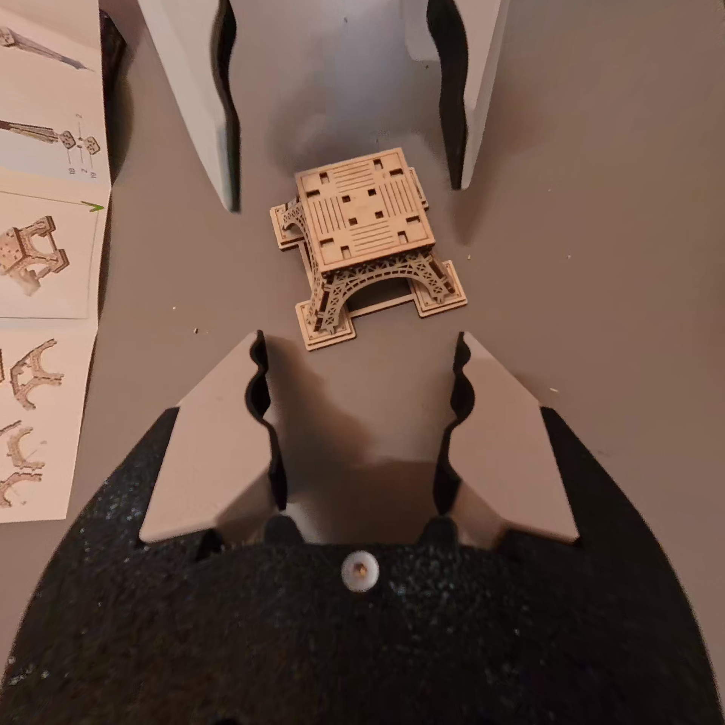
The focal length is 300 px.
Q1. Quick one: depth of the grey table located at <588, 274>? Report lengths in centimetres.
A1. The camera is 15.7 centimetres from the grey table located at <588, 274>.

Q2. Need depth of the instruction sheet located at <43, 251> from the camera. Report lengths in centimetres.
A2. About 15.5 centimetres.

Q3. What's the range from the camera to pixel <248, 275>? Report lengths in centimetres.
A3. Roughly 16.3 centimetres from the viewpoint.

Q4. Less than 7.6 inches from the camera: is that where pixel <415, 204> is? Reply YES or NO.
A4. YES.

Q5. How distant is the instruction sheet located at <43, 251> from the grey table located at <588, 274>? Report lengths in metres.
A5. Approximately 0.279 metres.

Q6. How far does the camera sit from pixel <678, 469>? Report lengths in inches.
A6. Close to 5.3 inches.

